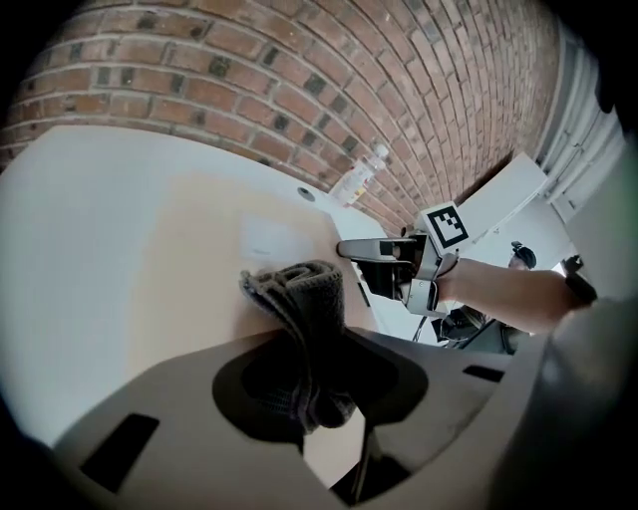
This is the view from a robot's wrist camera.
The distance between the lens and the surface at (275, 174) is 36 cm.
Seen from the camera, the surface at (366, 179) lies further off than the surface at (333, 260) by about 20 cm.
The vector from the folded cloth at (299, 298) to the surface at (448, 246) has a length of 20 cm.
